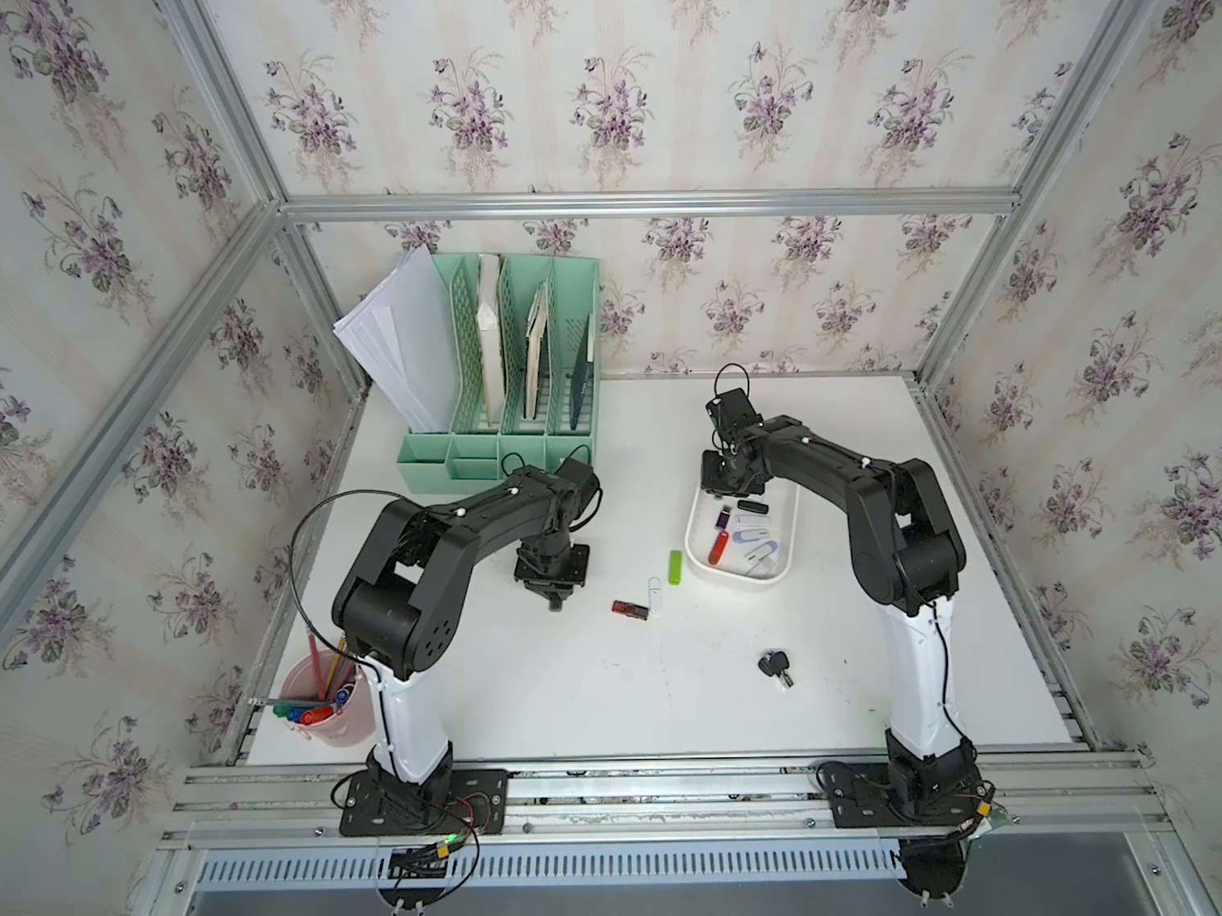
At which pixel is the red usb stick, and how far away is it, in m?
(715, 555), 0.960 m
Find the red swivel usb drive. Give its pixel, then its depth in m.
(636, 611), 0.905 m
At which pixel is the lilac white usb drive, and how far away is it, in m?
(770, 549), 0.971 m
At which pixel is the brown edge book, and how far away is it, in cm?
(535, 340), 99.9 cm
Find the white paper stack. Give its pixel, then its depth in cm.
(407, 332), 96.2 cm
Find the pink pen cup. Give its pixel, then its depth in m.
(327, 699), 0.773 m
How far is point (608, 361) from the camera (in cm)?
124.9
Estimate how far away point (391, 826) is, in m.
0.725
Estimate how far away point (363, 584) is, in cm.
51.8
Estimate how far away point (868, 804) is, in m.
0.740
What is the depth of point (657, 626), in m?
0.907
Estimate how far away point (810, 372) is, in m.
1.278
